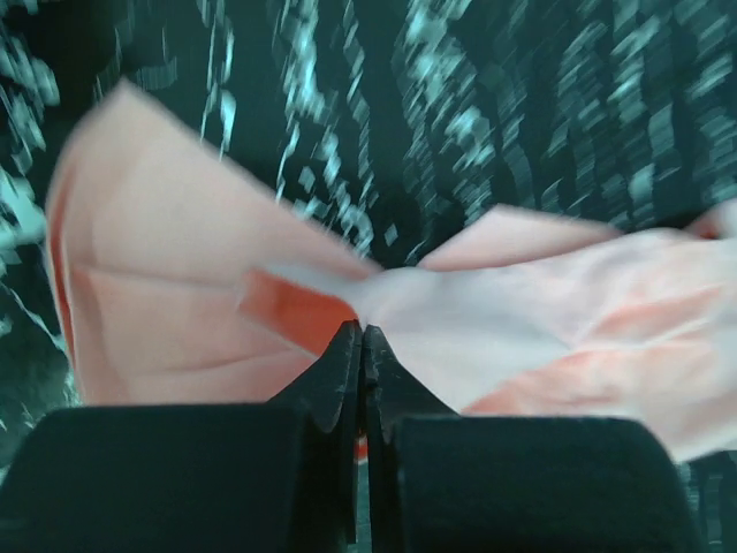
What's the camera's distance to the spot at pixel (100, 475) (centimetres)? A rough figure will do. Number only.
3

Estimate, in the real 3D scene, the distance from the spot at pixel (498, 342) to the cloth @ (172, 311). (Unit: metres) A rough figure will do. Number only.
0.21

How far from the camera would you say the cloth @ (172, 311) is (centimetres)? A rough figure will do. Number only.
26

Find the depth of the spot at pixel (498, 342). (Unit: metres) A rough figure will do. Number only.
0.31

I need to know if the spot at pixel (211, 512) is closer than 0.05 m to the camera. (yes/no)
Yes.

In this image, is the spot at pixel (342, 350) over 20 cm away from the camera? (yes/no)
No.

